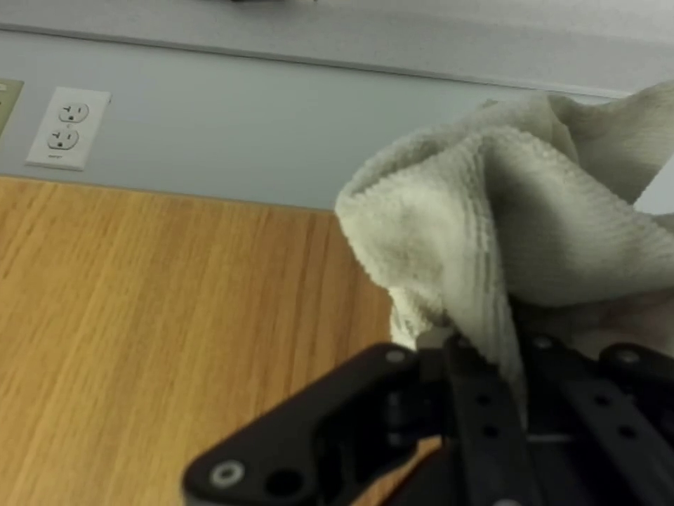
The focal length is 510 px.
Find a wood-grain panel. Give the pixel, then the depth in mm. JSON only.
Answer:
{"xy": [134, 302], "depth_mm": 187}

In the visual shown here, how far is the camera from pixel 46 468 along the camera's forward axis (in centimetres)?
16.6

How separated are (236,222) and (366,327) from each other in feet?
0.210

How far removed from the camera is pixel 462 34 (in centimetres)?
71.3

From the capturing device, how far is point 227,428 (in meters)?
0.169

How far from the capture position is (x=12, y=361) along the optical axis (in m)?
0.180

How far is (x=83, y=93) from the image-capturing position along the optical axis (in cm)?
68.6

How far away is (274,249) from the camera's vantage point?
19.5 centimetres

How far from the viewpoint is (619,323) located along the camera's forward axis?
0.464 feet

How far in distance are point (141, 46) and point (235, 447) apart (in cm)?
73.8

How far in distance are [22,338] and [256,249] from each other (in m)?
0.083

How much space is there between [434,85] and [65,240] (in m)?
0.590

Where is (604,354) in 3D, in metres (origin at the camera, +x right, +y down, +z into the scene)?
(0.064, 0.024, 0.119)

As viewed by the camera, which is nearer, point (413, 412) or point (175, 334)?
point (413, 412)

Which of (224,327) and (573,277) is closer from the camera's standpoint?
(573,277)

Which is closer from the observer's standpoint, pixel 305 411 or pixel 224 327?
pixel 305 411

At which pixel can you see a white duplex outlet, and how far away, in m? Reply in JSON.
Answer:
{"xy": [68, 128], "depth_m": 0.666}

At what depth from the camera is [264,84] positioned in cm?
69.2

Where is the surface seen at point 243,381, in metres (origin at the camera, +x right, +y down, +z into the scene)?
(-0.031, 0.043, 0.175)
